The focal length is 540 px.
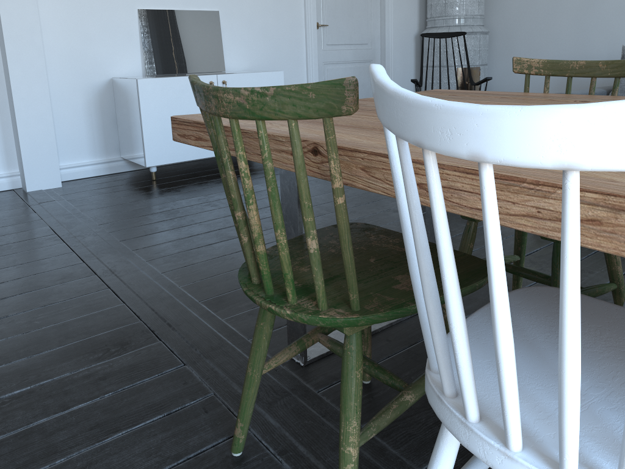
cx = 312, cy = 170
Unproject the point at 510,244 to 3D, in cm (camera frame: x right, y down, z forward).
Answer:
(88, 33, 239)

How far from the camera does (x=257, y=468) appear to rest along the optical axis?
3.75 feet

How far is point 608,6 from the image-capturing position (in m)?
4.91

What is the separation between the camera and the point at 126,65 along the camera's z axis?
4139mm

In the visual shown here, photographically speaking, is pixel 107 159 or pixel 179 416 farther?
pixel 107 159

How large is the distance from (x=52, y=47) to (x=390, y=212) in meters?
2.67

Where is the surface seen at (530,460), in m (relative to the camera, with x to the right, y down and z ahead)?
(0.22, 0.30, 0.55)

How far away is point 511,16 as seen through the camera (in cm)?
569

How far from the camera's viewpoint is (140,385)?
145 centimetres

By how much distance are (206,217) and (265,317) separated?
1.92m

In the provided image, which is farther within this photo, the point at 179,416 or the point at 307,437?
the point at 179,416

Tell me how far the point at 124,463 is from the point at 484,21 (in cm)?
578

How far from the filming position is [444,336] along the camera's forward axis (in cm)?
64

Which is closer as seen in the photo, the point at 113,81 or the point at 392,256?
the point at 392,256

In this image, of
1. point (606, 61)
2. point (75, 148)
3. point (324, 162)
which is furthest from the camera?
point (75, 148)

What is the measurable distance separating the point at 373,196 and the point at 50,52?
8.21 ft

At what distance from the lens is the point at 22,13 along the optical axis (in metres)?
3.49

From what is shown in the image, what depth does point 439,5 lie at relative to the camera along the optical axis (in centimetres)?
563

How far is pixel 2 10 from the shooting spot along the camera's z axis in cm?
342

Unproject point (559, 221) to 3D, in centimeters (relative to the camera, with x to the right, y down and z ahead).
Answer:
(26, 5, 56)

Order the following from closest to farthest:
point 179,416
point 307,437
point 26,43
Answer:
point 307,437
point 179,416
point 26,43

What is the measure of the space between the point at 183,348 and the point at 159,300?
1.19ft

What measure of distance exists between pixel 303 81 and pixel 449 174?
460 cm
